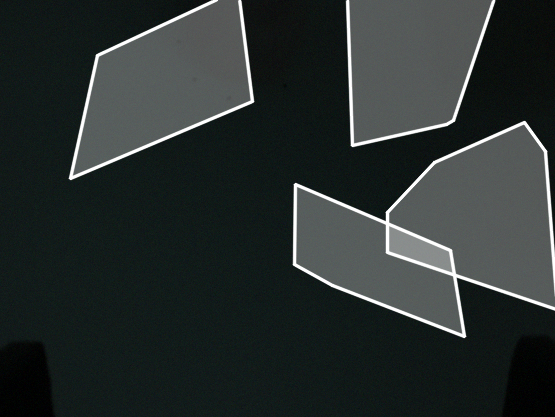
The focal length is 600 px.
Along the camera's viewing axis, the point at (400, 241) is 39cm out.
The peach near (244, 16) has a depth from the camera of 37cm.
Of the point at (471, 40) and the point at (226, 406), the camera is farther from the point at (471, 40).
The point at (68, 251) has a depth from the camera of 37cm.
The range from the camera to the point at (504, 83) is 41cm.
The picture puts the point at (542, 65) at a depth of 42cm.
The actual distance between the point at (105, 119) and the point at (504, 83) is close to 27cm.
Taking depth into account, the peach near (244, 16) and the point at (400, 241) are 17cm apart.
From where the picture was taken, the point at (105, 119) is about 39cm away.
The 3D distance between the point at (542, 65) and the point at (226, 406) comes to 31cm.
